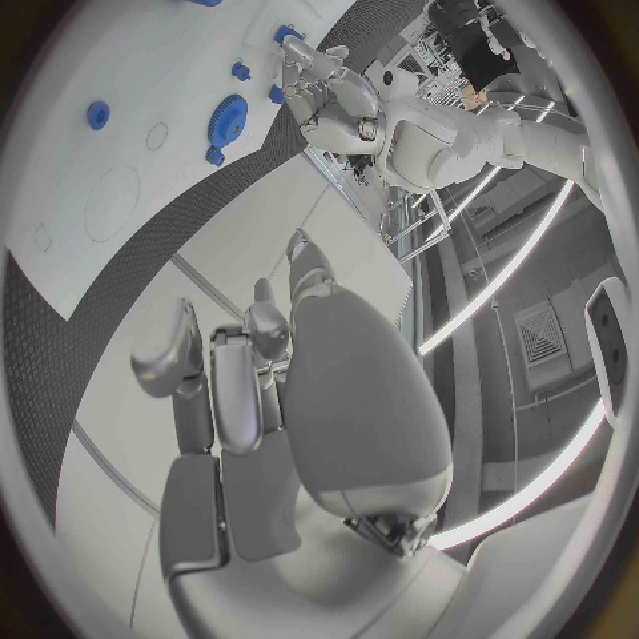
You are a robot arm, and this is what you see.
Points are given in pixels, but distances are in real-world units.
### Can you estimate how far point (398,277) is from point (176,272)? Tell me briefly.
The straight-line distance between point (176,272) and point (398,277) is 1.53m.

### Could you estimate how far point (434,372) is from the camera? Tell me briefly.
Point (434,372) has a depth from the camera of 2.13m.

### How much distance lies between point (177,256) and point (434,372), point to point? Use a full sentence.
The direct distance between point (177,256) and point (434,372) works out to 2.86m.

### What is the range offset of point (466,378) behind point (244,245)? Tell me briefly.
The difference in camera distance, point (466,378) minus point (244,245), is 0.81m.

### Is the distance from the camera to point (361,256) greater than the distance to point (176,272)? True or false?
true

